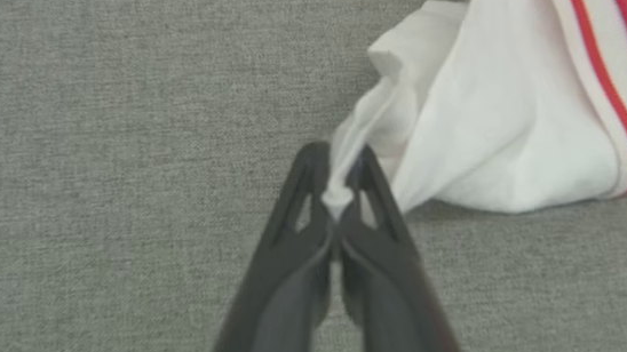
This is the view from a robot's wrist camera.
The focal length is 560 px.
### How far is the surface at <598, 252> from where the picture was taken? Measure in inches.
6.8 in

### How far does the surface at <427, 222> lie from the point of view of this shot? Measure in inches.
6.7 in

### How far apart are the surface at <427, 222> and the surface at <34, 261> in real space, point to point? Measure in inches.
4.5 in

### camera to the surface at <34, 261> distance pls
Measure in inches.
6.2 in

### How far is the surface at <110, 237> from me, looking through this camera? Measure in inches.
6.3 in

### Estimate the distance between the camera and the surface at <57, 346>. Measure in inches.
6.1 in

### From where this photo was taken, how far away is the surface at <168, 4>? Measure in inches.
6.9 in

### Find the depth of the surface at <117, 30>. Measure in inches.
6.8 in

